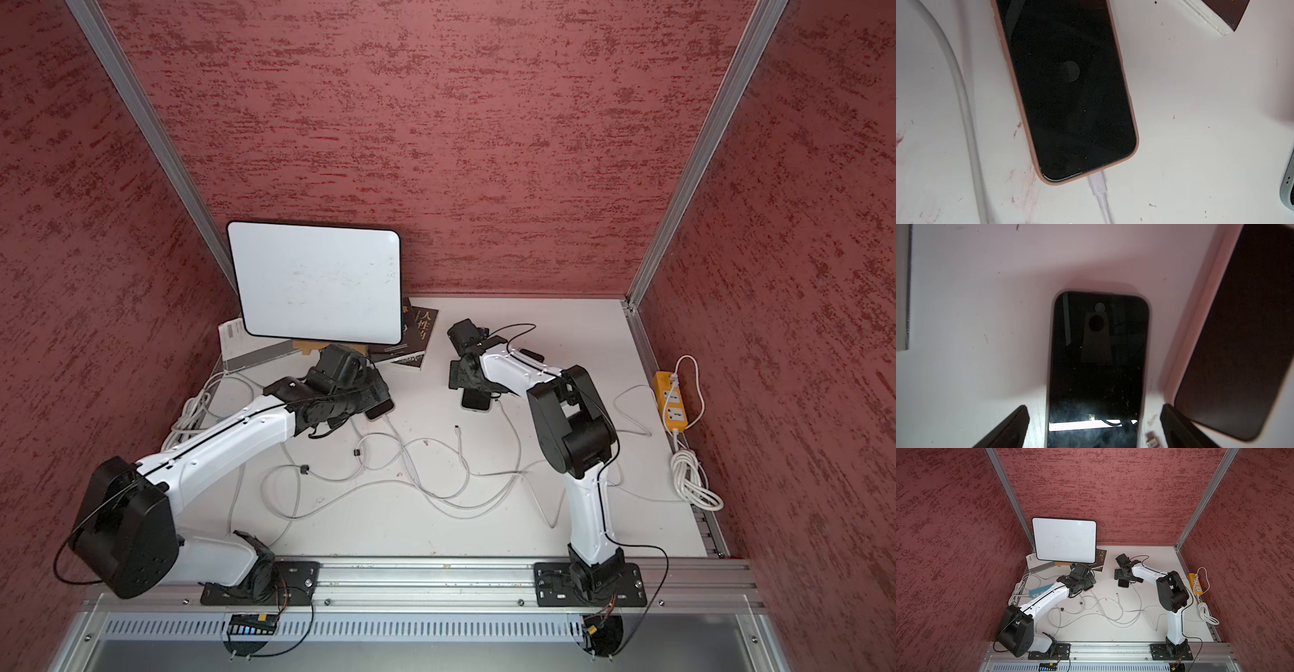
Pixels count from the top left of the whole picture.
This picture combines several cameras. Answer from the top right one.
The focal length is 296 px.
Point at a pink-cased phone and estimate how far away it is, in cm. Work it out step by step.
Location: (1059, 58)
Edges: (1009, 63), (1117, 39)
Span in pixels = sqrt((1117 - 1009)^2 + (63 - 39)^2) = 111 px
Physical span ≈ 7.3 cm
Depth = focal length * physical span / span in pixels = 296 * 7.3 / 111 = 19.5 cm
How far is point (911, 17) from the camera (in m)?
0.170
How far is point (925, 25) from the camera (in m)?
0.172
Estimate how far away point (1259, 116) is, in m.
0.272
